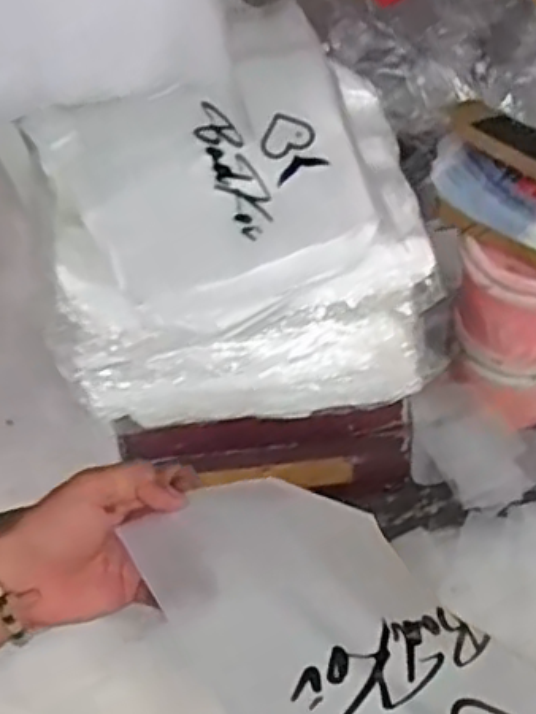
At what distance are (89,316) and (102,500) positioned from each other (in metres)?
0.553

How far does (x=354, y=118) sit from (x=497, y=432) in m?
0.547

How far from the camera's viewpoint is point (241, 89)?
106.6 centimetres

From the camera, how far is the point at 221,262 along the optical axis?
102.0 cm

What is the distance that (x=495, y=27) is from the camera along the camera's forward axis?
1.548 m

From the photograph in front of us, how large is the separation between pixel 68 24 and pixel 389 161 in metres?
0.471

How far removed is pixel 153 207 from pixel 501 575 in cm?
77.4

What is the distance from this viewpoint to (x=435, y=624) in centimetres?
55.7

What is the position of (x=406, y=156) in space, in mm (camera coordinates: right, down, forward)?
(207, -290, 1329)

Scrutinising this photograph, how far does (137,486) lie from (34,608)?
0.092 meters

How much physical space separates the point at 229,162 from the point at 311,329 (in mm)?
211

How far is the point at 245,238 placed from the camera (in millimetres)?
1025

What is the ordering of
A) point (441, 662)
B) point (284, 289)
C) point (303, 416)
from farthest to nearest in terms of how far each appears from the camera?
point (303, 416)
point (284, 289)
point (441, 662)

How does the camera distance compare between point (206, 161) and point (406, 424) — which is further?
point (406, 424)

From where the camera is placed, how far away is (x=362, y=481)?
1305mm

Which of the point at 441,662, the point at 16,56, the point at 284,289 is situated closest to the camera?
the point at 441,662

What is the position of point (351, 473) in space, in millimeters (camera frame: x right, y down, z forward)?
(122, 171, 1276)

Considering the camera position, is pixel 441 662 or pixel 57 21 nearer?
pixel 441 662

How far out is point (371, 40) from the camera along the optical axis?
1.283m

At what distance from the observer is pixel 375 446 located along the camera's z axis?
124.0 cm

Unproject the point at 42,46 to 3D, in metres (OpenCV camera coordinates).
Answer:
(-0.187, -0.257, 0.815)

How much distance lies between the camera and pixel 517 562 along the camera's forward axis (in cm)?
135.2
